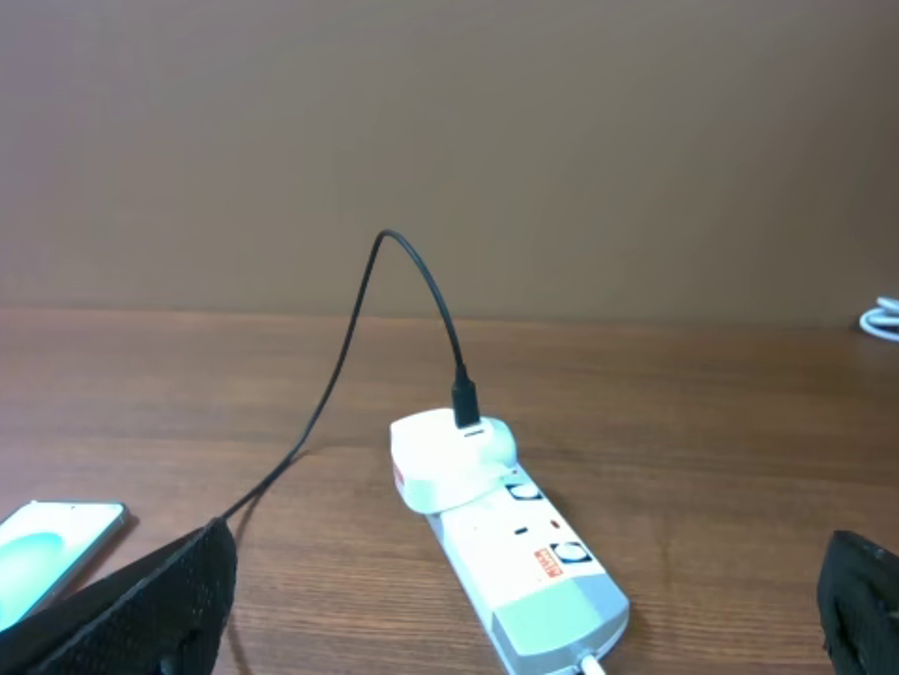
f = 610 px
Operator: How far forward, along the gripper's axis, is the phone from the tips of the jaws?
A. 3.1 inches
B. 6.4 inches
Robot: B.
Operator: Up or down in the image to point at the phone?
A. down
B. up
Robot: A.
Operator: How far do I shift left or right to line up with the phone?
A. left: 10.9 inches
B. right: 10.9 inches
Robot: A.
